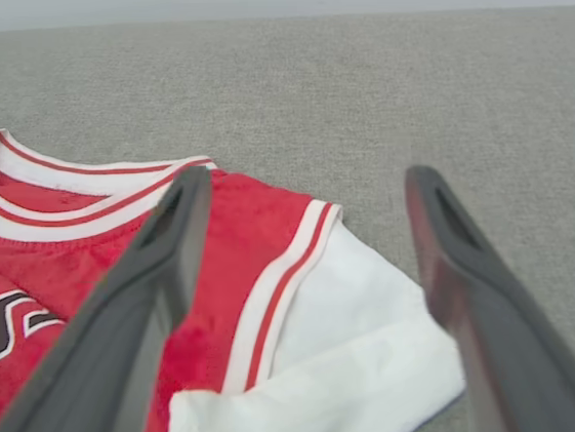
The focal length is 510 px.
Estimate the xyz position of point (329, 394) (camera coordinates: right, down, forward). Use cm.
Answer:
(1.6, 6.6, 19.5)

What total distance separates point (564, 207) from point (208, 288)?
0.178m

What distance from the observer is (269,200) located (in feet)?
0.828

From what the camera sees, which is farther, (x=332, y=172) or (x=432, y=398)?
(x=332, y=172)

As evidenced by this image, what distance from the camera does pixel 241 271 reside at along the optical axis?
22.7 cm

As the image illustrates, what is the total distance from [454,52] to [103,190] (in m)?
0.257

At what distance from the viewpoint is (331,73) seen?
34.2cm

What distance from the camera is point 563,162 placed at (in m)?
0.266

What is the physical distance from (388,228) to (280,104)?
0.121 m

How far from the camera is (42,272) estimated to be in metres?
0.234

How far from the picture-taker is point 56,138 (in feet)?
1.045

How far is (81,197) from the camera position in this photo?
0.276m

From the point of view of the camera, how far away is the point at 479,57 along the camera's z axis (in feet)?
1.128

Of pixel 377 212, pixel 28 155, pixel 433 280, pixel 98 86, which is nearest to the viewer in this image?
pixel 433 280

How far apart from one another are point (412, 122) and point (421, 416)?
0.552 ft

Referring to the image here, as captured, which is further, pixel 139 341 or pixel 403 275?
pixel 403 275

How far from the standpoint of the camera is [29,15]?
2.010 feet

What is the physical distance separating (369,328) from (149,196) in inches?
5.12

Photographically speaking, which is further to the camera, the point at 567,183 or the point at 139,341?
the point at 567,183

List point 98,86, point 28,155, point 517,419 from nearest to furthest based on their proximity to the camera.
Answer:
point 517,419, point 28,155, point 98,86

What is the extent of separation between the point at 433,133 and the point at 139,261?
0.239m

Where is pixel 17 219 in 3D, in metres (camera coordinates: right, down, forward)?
(-0.140, 0.001, 0.265)

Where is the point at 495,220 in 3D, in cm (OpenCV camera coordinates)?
(10.2, 0.2, 24.5)
